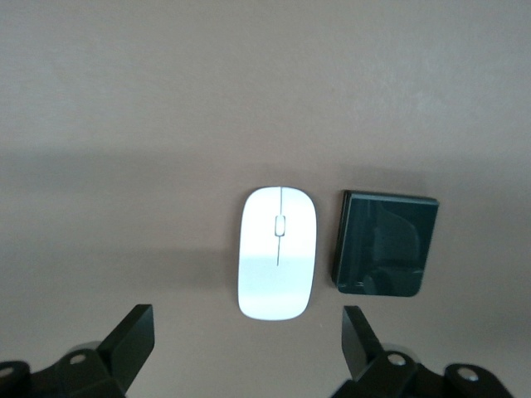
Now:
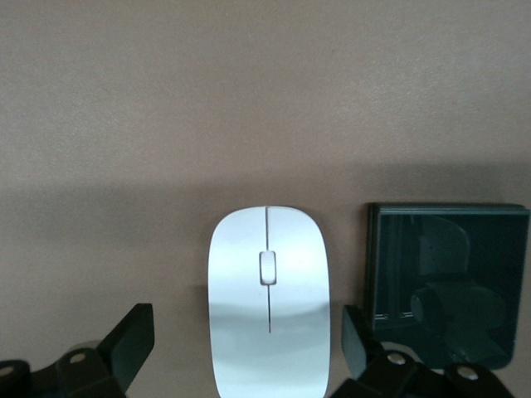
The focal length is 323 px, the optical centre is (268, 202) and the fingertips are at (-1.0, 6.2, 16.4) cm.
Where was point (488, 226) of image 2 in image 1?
[414, 211]
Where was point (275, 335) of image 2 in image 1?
[280, 268]
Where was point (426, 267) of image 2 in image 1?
[378, 243]
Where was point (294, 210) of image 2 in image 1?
[299, 191]
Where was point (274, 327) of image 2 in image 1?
[280, 262]
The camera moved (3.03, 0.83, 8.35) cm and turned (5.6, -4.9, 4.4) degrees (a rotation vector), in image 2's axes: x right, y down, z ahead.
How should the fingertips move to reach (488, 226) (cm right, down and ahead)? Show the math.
Match in image 1: (414, 211)
Lens distortion: small
With the camera's turn undone = (414, 211) rotated by (-5.6, 4.9, -4.4) degrees = (451, 231)
Disparity in x = 451 - 488 = -37 px
Pixels from centre = 451 - 268 = 183 px
Depth = (focal length * move right - pixels from centre * move ahead) / disparity = (323 * 3.03 - 183 * 8.35) / (-37) = (978.69 - 1528.05) / (-37) = -549.36 / (-37) = 14.8 cm
Right of the camera ~ 10.2 cm
Down from the camera ~ 1.1 cm
From the fingertips = (right, down, depth) - fingertips = (10.2, 1.1, 14.8) - (-1.0, 6.2, 16.4) = (11.2, -5.1, -1.6) cm
Between the fingers? no
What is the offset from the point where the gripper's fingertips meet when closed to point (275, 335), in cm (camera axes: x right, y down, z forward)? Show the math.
Match in image 1: (280, 268)
Lens distortion: small
With the camera's turn undone = (280, 268) rotated by (-5.6, 4.9, -4.4) degrees = (315, 300)
Disparity in x = 315 - 275 = 40 px
Pixels from centre = 315 - 268 = 47 px
Depth = (focal length * move right - pixels from centre * move ahead) / disparity = (323 * 3.03 - 47 * 8.35) / 40 = (978.69 - 392.45) / 40 = 586.24 / 40 = 14.7 cm
Right of the camera = (x - centre x) * depth / focal length = (275 - 268) * 14.7 / 323 = 0.3 cm
Down from the camera = (y - centre y) * depth / focal length = (335 - 202) * 14.7 / 323 = 6.1 cm
From the fingertips = (right, down, depth) - fingertips = (0.3, 6.1, 14.7) - (-1.0, 6.2, 16.4) = (1.3, -0.1, -1.7) cm
Between the fingers? yes
